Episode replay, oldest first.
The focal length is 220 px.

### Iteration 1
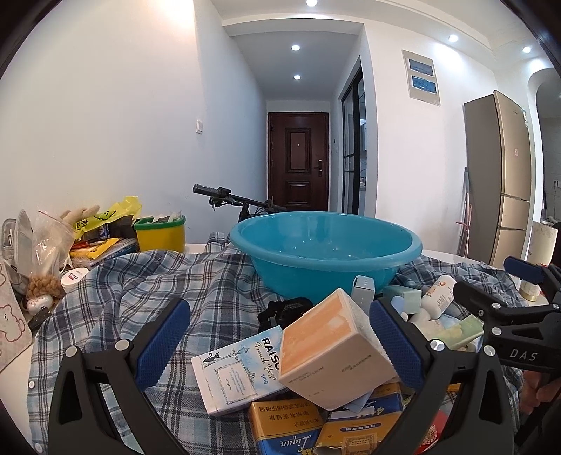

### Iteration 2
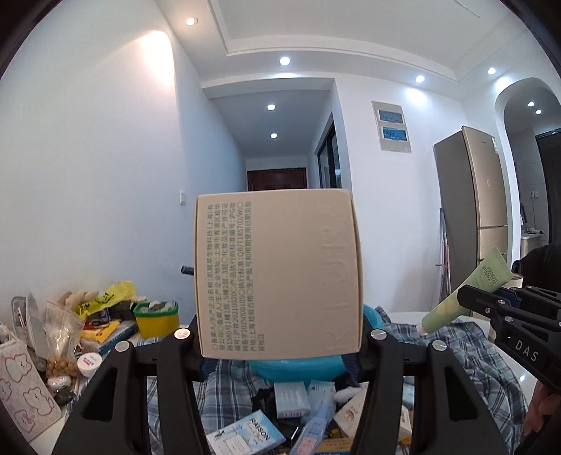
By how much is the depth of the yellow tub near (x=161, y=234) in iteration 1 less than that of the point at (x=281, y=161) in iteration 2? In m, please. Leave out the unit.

3.86

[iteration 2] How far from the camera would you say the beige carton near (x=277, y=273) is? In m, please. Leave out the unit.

0.07


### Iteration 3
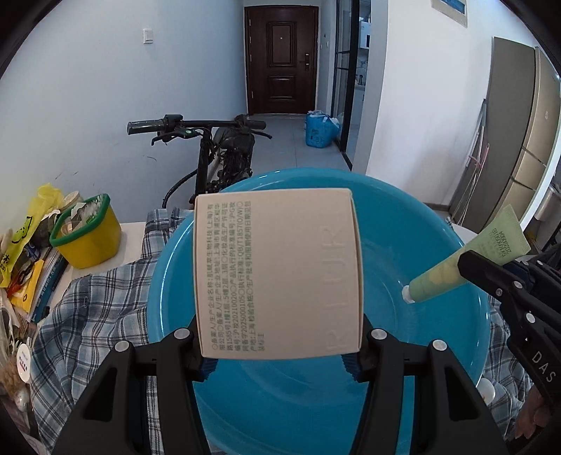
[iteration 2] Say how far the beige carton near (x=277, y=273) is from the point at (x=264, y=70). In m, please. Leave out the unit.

2.15


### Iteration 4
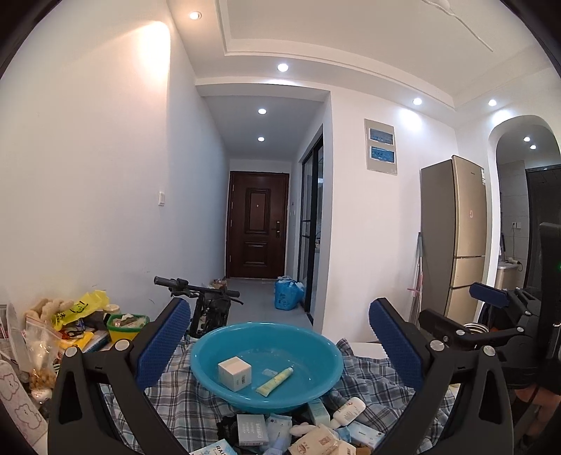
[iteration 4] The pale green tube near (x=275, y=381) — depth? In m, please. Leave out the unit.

0.43

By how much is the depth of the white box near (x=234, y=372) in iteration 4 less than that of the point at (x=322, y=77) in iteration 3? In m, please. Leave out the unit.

2.24

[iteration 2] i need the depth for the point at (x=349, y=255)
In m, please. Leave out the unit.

0.07

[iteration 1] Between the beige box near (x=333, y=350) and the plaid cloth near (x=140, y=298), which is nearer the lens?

beige box

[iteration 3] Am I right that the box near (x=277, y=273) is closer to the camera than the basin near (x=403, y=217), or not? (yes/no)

Yes

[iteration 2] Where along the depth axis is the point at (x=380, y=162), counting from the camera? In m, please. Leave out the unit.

1.61

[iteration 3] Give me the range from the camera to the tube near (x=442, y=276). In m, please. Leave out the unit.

0.12

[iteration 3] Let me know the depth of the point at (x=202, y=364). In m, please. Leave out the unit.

0.06

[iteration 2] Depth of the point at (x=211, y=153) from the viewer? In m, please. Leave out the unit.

2.06

